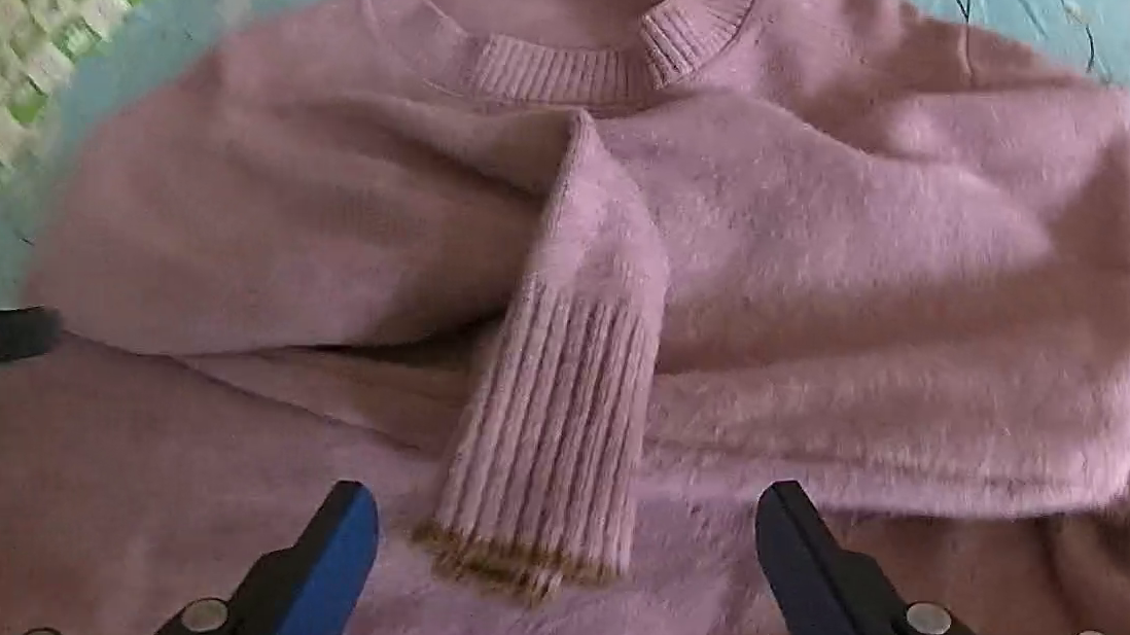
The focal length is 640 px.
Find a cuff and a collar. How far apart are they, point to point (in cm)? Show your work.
Cuff: at (541, 459), depth ≈ 14.1 cm
Collar: at (603, 58), depth ≈ 23.0 cm
Offset in the image plane ≈ 13.5 cm
Depth offset = 23.0 − 14.1 = 8.9 cm
Distance = √(offset in the image plane² + depth offset²) = √(13.5² + 8.9²) = 16.2 cm
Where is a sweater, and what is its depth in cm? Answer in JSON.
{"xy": [778, 222], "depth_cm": 18.7}
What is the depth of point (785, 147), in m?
0.19
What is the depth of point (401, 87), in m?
0.25
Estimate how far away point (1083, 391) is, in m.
0.13
